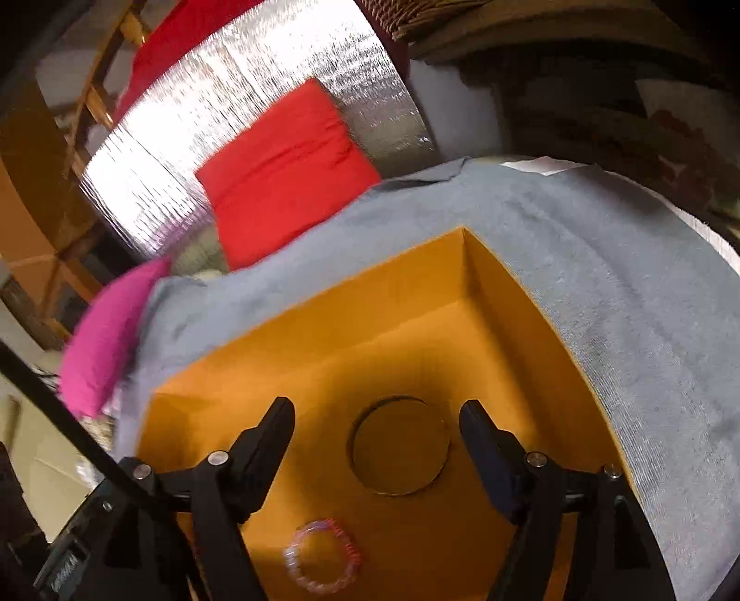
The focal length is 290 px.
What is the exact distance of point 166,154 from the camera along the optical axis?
0.536 meters

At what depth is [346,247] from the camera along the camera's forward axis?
0.364m

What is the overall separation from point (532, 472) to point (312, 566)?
0.144 metres

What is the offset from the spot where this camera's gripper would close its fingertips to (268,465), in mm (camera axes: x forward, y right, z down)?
(-50, -35, 9)

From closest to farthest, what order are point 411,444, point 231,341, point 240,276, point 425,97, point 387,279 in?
point 411,444
point 387,279
point 231,341
point 240,276
point 425,97

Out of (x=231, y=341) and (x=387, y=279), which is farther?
(x=231, y=341)

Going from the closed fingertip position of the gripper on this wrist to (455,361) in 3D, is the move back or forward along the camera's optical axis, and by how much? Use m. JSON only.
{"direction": "forward", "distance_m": 0.051}

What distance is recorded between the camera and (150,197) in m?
0.604

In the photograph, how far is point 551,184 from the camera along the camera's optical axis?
9.48 inches

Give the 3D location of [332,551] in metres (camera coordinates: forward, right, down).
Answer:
(0.125, -0.024, 0.131)

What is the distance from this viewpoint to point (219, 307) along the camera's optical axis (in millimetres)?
431

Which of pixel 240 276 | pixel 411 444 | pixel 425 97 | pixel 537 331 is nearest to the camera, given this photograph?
pixel 537 331

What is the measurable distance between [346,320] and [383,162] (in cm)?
65.4

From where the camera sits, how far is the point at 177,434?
0.261 meters

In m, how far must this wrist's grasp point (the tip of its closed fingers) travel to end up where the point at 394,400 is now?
0.050

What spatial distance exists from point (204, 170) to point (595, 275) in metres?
0.845

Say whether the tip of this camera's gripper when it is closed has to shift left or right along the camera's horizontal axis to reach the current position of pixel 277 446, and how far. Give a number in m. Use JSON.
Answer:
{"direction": "left", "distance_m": 0.035}

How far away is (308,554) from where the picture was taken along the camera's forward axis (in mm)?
128

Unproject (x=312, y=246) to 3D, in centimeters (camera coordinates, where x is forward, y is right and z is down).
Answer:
(42.2, -9.5, -12.2)

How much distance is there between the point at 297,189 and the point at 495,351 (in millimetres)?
530

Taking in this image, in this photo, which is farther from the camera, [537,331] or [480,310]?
[480,310]

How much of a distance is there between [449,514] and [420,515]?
0.052 feet

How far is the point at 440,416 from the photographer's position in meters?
0.157

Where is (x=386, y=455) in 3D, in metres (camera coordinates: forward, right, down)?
(0.156, 0.007, 0.077)

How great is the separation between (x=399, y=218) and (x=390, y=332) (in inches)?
7.71

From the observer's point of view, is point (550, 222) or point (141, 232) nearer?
point (550, 222)

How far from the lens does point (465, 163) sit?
38.4 cm
